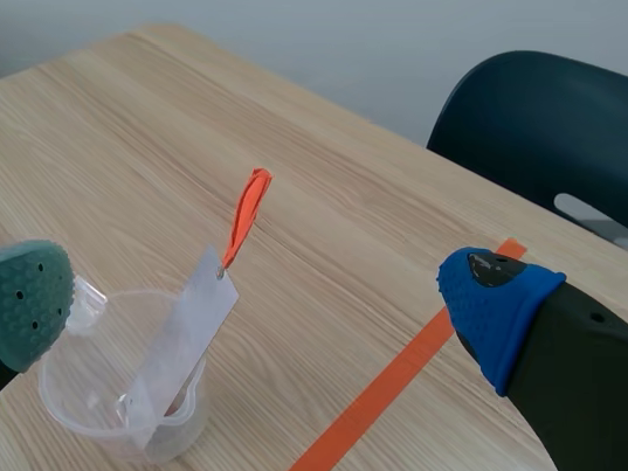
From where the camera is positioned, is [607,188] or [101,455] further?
[607,188]

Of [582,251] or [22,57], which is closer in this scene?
[582,251]

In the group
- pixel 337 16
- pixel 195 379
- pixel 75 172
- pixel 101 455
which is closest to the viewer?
pixel 195 379

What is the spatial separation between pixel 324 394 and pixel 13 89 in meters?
0.597

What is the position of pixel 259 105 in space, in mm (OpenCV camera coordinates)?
(-72, -169, 599)

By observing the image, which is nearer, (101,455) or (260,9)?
(101,455)

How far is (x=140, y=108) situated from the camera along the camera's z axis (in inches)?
23.23

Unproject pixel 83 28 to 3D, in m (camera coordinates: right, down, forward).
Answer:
(-0.497, -0.447, 0.975)

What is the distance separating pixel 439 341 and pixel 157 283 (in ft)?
0.803

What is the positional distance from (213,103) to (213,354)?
0.368 metres

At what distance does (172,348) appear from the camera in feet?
0.918

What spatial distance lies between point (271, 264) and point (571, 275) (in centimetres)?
27.1

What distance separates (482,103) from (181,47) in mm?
450

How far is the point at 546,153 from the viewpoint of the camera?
1.768 feet

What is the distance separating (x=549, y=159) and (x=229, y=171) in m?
0.368

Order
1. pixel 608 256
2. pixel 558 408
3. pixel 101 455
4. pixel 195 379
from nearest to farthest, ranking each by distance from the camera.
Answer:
pixel 558 408
pixel 195 379
pixel 101 455
pixel 608 256

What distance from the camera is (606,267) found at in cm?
42.4

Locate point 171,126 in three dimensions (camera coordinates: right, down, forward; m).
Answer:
(-0.177, -0.134, 0.563)

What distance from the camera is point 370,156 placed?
532 mm

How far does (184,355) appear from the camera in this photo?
266mm

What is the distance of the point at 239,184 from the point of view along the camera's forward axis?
0.493 m

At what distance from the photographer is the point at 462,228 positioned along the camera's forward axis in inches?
17.89

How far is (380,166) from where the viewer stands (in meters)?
0.519
